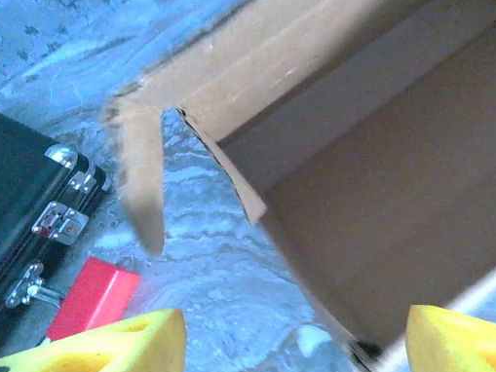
Q1. Suppose you trimmed away the left half of the picture. Would most of the red block near column 95, row 301 remain?
A) no B) yes
A1. A

Q2. If the robot turns its camera a little to the right, does the red block near column 95, row 301 move toward the middle of the view?
A) yes B) no
A2. B

